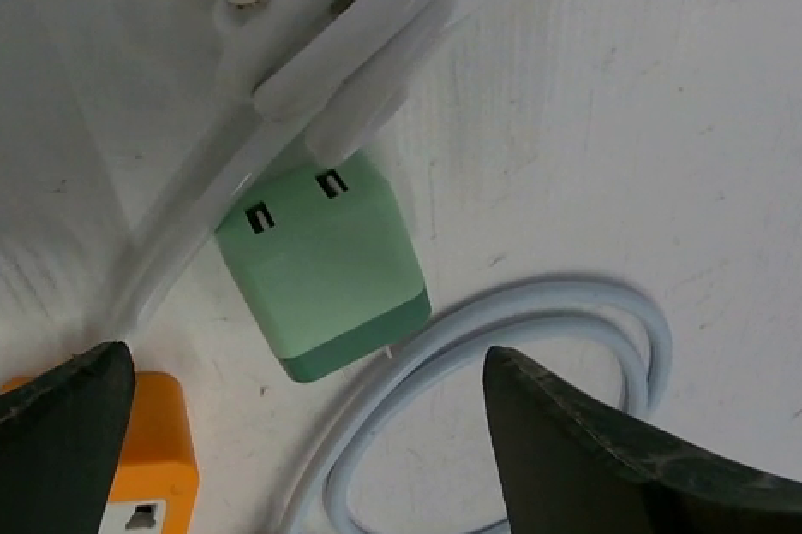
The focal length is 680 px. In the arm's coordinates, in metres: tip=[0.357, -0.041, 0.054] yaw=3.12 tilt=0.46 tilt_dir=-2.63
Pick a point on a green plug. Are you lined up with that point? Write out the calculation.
Green plug: pixel (316, 249)
Going straight down, the gripper lands at: (289, 330)
Error right in the picture ≈ 0.008 m
Error up in the picture ≈ 0.019 m
Picture right, in the arm's axes = (cos(yaw), sin(yaw)) = (cos(3.12), sin(3.12)) = (-1.000, 0.022)
Picture up, in the arm's axes = (-sin(yaw), cos(yaw)) = (-0.022, -1.000)
Move = error right × picture right + error up × picture up = 0.008 × (-1.000, 0.022) + 0.019 × (-0.022, -1.000) = (-0.008, -0.019) m
Goal = tip + move = (0.357, -0.041) + (-0.008, -0.019) = (0.349, -0.060) m
Length of the move = √((-0.008)² + (-0.019)²) = 0.021 m
Lined up (within 0.02 m)? 0.021 ≥ 0.02, so no
